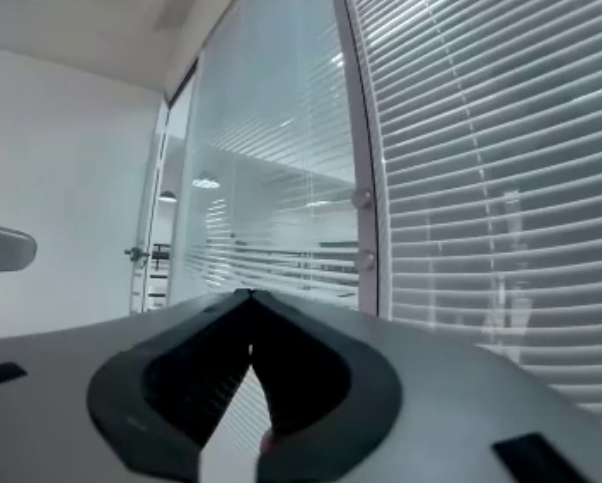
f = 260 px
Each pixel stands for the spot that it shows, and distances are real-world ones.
distance from the point at (109, 174) to the point at (423, 251) is roughly 2.30 m
The camera sees the point at (109, 174) at a depth of 1.74 m.
The point at (109, 28) appears at a camera distance of 1.48 m.
